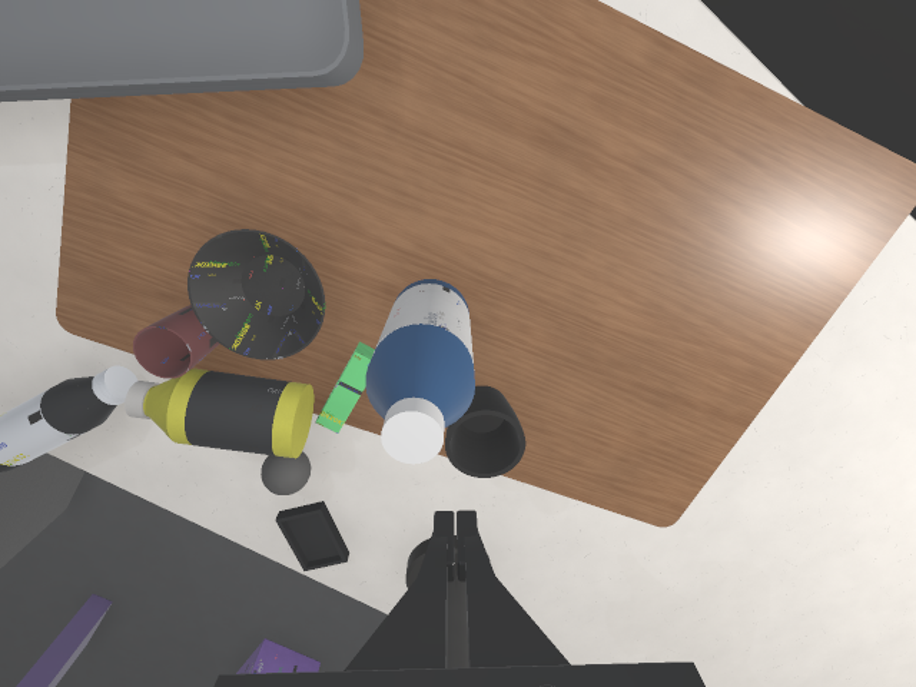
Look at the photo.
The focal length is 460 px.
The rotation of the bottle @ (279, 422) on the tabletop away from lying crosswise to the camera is 9°.
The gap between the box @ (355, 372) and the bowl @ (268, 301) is 3.4 cm.
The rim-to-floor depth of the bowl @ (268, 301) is 3.3 cm.
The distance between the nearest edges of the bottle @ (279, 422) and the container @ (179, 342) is 0.7 cm.
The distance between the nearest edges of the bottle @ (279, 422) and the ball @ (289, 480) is 1.1 cm.
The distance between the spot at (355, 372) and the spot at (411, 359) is 14.5 cm.
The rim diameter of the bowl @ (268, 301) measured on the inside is 9.7 cm.
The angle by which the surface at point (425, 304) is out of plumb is 0°.
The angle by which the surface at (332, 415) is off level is 0°.
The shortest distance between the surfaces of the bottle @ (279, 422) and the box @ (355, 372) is 0.8 cm.
